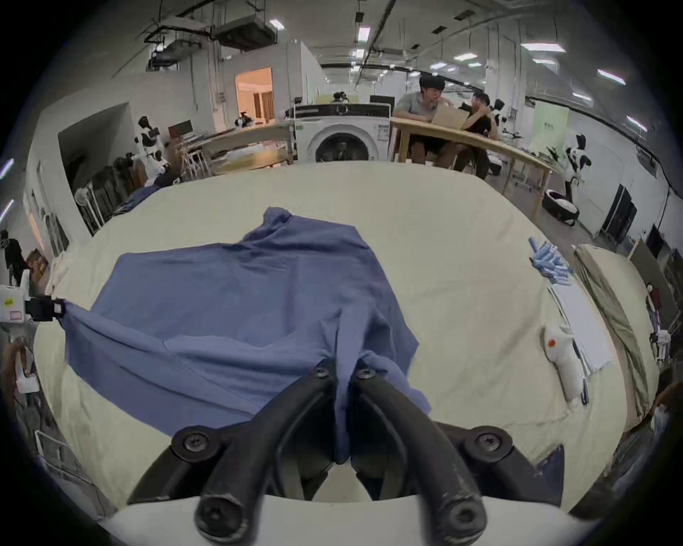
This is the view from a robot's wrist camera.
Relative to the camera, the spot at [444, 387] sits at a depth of 180mm.
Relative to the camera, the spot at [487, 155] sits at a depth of 1501mm.
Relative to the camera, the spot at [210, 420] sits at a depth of 154mm.
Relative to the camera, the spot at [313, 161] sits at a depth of 1197mm.
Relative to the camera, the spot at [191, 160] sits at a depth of 2956mm.
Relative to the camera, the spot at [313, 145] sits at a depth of 1109mm.
